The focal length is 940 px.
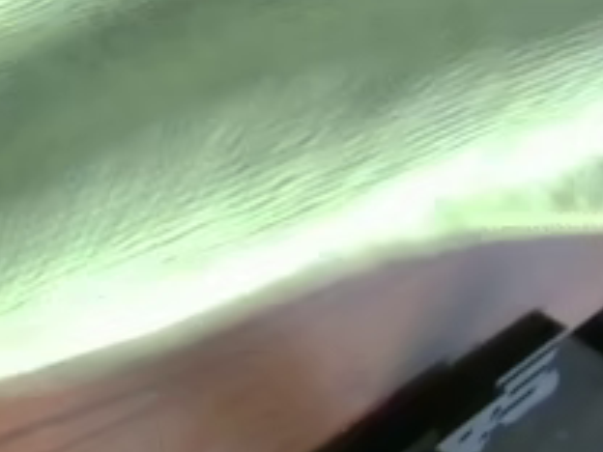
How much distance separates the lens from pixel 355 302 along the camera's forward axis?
411 mm

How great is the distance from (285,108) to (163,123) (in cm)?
3.7

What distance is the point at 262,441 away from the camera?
0.41 meters

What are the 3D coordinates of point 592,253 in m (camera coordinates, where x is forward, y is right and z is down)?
(0.712, 0.193, 0.020)

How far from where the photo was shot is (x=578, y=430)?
3.71 metres

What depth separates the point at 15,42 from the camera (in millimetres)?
188

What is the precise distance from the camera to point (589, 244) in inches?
27.33

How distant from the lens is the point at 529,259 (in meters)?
0.59

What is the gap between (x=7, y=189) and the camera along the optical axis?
19.3 cm

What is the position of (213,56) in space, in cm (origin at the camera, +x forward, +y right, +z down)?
(22.5, -2.1, -4.0)

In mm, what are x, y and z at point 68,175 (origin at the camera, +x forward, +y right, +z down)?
(200, -50, -11)

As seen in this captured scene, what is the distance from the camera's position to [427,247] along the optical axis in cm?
44.8

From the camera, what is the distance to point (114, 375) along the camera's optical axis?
283mm
